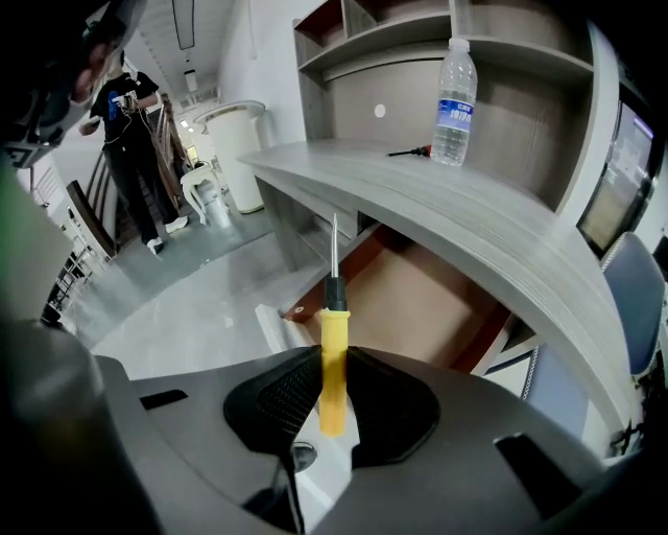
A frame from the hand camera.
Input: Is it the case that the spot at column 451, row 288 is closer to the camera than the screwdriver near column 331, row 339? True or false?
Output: false
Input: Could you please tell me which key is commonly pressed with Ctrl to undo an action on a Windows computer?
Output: The Z key
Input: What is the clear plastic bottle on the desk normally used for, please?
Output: It is normally used for holding drinking water.
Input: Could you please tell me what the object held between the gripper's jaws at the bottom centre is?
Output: A yellow and black screwdriver
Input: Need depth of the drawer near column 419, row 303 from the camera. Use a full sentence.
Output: The estimated depth of the drawer near column 419, row 303 from the camera is 19 cm.
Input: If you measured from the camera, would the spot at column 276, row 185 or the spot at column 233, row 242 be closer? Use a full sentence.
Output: Checking the spot at column 276, row 185 against the spot at column 233, row 242, the one with less depth is the spot at column 276, row 185.
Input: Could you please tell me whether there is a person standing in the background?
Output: Yes, there is.
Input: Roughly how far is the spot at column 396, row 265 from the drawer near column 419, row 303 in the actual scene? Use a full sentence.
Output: The straight-line distance between the spot at column 396, row 265 and the drawer near column 419, row 303 is 6 cm.
